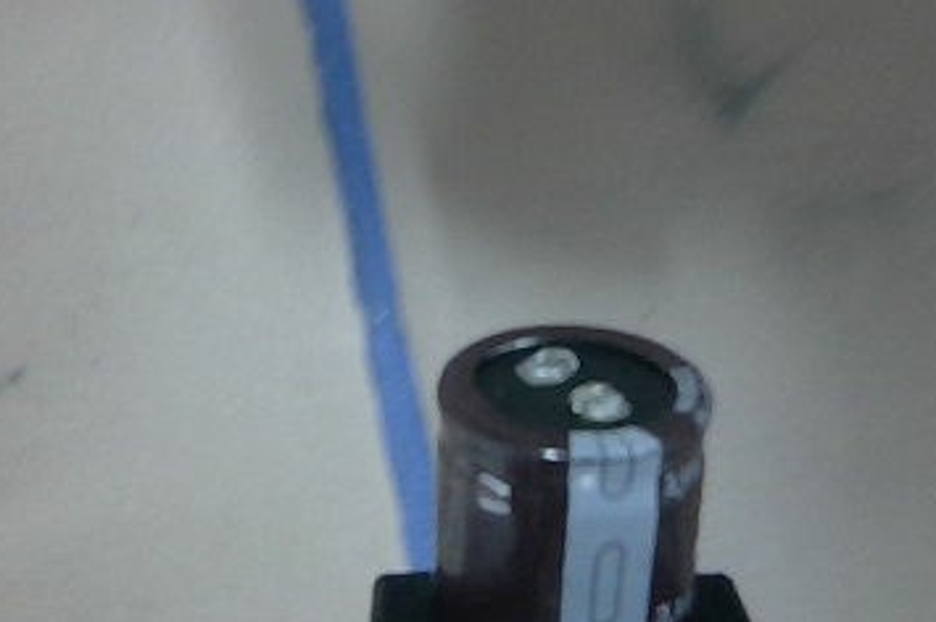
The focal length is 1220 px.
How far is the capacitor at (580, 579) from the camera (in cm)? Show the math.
True size ≈ 2.9 cm
Opposite edges: (438, 577), (692, 581)
Size in pixels = √((692 - 438)² + (581 - 577)²) = 254 px
Depth = focal length × true size / size in pixels = 1220 × 2.9 / 254 = 13.9 cm
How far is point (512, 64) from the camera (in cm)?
24.1
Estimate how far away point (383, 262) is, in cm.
25.3
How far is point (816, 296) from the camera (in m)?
0.250
